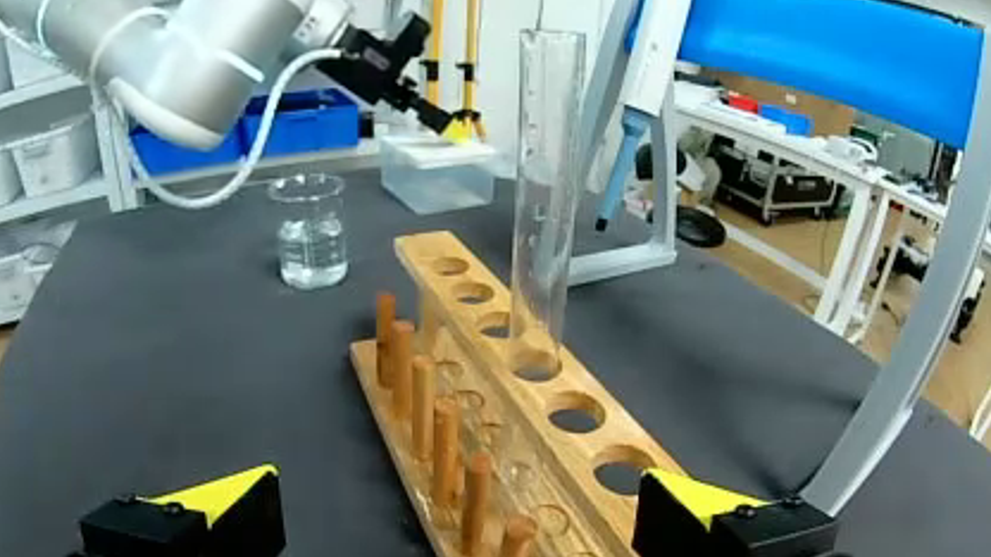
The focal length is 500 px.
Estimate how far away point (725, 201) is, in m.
3.101
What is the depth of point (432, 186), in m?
0.552
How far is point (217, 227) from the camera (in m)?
0.526
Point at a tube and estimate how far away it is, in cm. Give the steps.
Location: (551, 172)
Edges: (518, 204), (578, 207)
Size in the image = √((578 - 518)² + (207 - 204)²) = 60 px
Actual size ≈ 2.0 cm
Depth = focal length × actual size / size in the image = 500 × 2.0 / 60 = 16.7 cm
